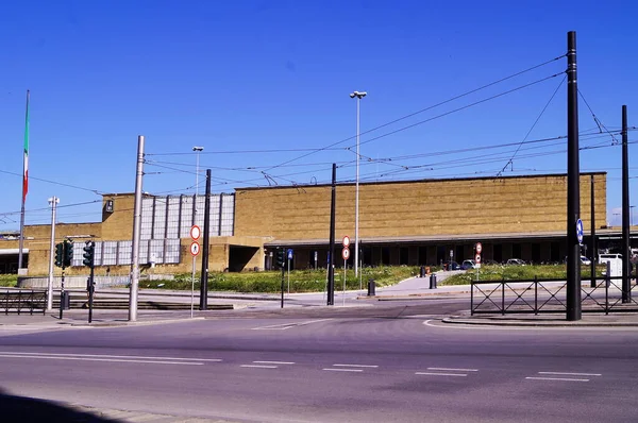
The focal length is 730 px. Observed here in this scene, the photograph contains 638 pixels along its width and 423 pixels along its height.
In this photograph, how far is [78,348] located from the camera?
19.8 meters

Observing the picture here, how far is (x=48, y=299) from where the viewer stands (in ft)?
137

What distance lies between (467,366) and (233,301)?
3585cm

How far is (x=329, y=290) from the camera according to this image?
130ft

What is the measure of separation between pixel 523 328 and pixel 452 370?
8.20m

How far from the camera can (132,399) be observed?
1134 cm

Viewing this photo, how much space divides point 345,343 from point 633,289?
26713 mm

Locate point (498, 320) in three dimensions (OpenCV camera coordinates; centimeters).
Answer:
(546, 332, 2231)

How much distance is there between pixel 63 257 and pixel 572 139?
23831 mm

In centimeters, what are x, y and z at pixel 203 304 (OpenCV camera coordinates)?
(-602, 485, 3819)

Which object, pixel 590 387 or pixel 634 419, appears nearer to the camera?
pixel 634 419

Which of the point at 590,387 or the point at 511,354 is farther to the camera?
the point at 511,354

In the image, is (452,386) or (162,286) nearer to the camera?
(452,386)

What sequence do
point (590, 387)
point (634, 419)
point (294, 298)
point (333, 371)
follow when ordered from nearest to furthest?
point (634, 419), point (590, 387), point (333, 371), point (294, 298)

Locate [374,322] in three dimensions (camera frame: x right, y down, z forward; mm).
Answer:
(1932, 3847, 25344)

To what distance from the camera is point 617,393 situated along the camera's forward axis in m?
10.1

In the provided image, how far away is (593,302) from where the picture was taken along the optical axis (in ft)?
84.5

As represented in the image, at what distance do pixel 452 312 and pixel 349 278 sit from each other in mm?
30460

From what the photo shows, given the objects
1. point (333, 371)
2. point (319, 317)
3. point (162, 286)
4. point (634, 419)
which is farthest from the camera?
point (162, 286)

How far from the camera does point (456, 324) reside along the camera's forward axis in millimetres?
22547

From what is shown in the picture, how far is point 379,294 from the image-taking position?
1933 inches

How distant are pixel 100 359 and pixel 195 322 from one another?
517 inches

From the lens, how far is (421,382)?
38.6 ft
